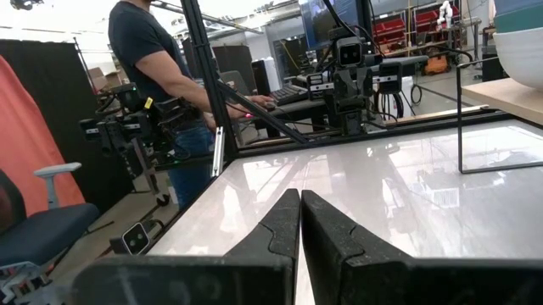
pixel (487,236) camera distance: 34 cm
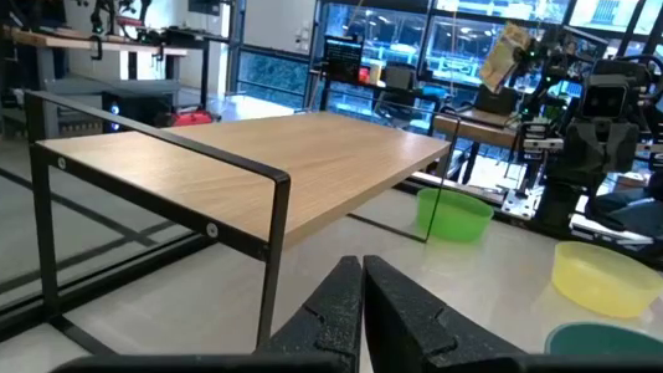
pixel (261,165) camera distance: 20 cm
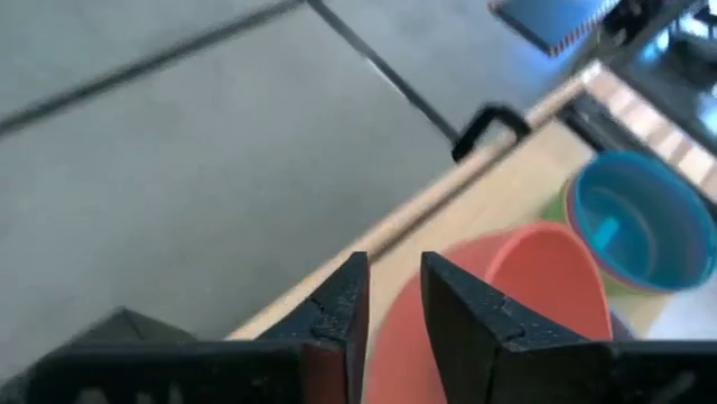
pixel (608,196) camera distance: 33 cm
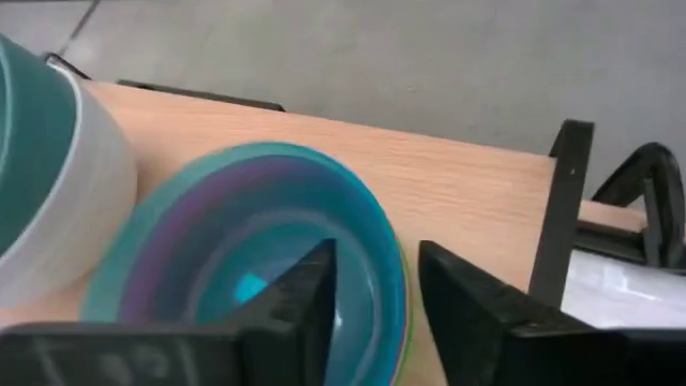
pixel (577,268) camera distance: 30 cm
